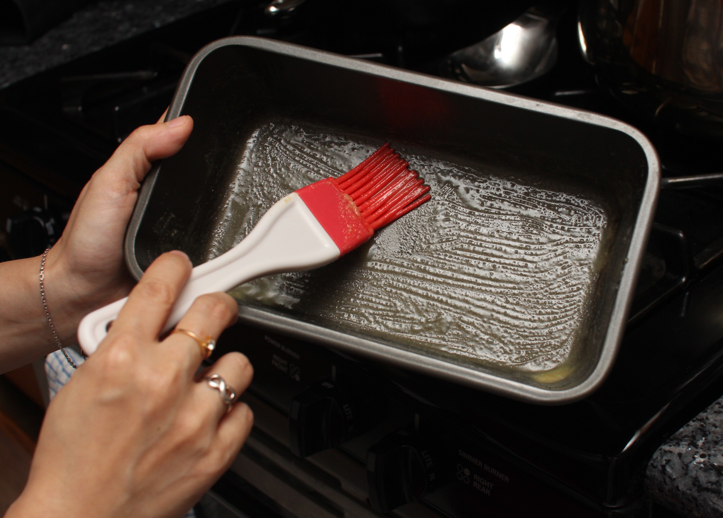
<question>What's the range from the camera to the pan rim, in mm? Just the number.</question>
<answer>344</answer>
<question>Need depth of the silver chain bracelet from the camera. (in mm) Just the number.</question>
<answer>436</answer>
<question>Q: distance between the white brush handle seen at (238, 264) and the rectangular loaf pan seen at (411, 124), in mm? Just the number.</question>
<answer>130</answer>
